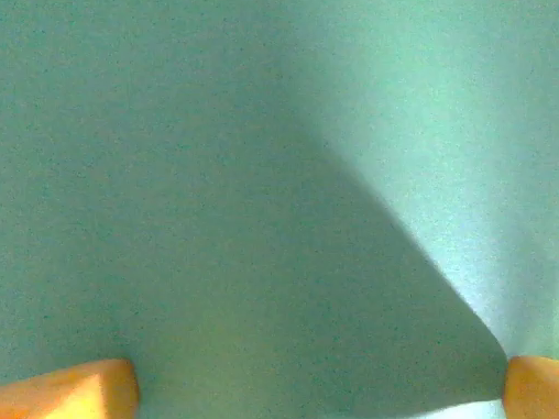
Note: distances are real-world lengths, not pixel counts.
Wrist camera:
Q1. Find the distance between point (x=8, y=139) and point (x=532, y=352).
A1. About 10.9 cm.

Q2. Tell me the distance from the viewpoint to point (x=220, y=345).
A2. It's 9.0 cm away.

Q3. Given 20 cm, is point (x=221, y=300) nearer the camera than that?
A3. Yes

